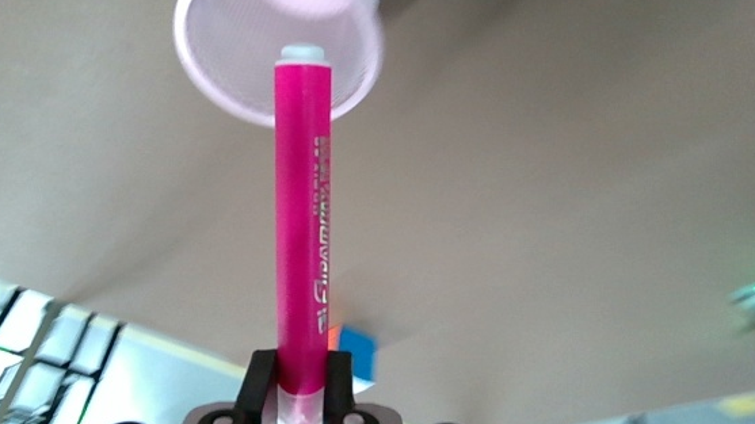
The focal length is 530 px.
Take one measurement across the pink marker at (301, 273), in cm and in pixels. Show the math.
True size ≈ 1.4 cm
Opposite edges: (277, 273), (327, 273)
Apparent size = 327 - 277 = 50 px
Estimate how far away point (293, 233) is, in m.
0.143
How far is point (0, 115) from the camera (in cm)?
40.7
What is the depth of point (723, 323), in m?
0.551
